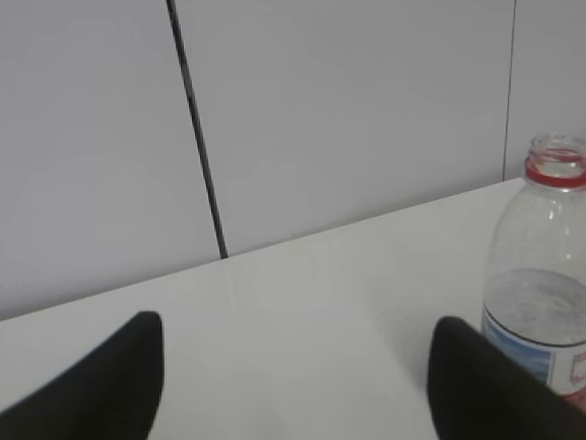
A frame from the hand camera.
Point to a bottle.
x=549, y=272
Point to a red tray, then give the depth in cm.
I can't tell, because I don't see any red tray.
